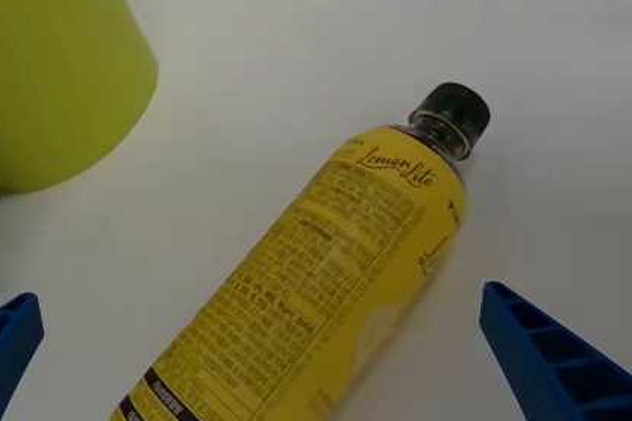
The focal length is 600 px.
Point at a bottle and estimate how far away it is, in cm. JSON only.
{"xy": [234, 400], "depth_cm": 20.3}
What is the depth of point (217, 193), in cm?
34.5
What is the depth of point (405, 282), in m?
0.231
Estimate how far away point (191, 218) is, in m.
0.340
